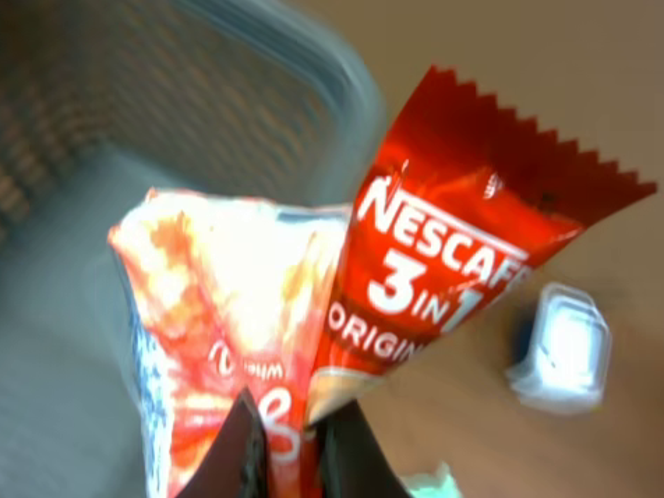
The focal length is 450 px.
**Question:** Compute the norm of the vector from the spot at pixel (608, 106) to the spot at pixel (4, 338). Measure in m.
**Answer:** ~0.630 metres.

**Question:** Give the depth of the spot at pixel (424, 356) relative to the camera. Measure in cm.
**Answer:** ~58.7 centimetres.

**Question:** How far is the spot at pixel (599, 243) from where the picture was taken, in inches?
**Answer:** ~24.4 inches.

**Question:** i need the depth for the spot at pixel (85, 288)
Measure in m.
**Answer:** ~0.449 metres.

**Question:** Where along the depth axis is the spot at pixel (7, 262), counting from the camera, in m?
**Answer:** ~0.430 metres.

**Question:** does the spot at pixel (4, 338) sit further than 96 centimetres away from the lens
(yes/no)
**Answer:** No.

